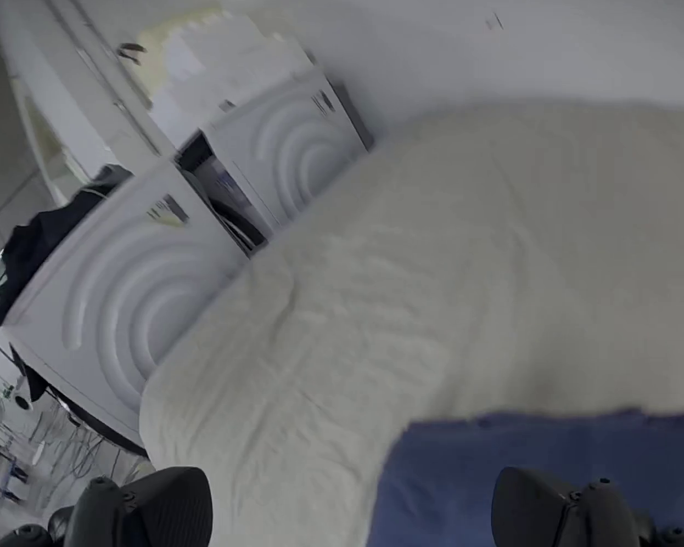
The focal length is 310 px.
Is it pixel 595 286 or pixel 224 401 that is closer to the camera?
pixel 595 286

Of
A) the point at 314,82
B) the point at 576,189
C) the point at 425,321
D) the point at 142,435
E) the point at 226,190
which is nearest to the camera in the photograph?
the point at 425,321

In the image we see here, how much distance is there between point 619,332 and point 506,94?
0.94m

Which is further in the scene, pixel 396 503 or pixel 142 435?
pixel 142 435

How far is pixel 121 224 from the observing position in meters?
0.57

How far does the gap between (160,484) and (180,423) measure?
411 millimetres

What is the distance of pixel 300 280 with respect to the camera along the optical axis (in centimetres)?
52.2

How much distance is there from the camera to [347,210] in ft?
2.17

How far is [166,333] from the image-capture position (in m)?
0.64

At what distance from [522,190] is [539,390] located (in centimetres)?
33.6

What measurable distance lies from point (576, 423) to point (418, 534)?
0.455 ft

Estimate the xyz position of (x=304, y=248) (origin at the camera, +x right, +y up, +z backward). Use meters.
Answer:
(-0.072, 0.049, -0.609)

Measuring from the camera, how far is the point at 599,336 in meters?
0.21

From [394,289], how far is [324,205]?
0.42 m

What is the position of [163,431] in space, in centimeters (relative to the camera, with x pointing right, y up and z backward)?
(-28.6, -23.7, -39.4)

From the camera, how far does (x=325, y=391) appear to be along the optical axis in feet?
1.03

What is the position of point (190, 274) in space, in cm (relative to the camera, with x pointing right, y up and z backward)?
(-35.9, 0.8, -69.0)

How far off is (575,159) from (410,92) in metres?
0.77

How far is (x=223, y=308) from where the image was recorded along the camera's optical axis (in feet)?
1.93

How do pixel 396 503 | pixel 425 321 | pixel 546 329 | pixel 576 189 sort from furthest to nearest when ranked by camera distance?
pixel 576 189
pixel 425 321
pixel 546 329
pixel 396 503

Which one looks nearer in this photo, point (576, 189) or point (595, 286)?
point (595, 286)

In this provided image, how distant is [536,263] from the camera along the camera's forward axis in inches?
11.99

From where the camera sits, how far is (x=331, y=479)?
0.765 ft
